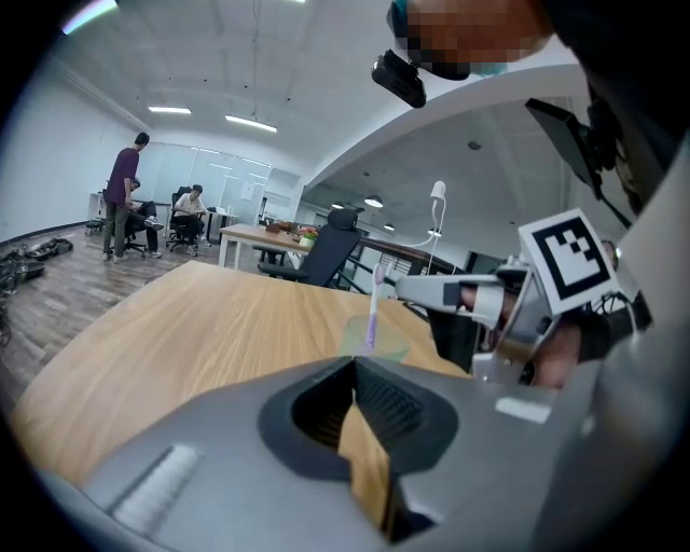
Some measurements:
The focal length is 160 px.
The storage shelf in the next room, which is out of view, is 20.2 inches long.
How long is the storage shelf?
20.2 inches
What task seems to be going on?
A gripper seems to be putting a toothbrush into a cup or taking it out.
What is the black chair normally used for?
Sitting on
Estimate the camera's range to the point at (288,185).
Looks like 4.09 m.
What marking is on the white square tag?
It has a black-and-white blocky pattern inside a black square border.
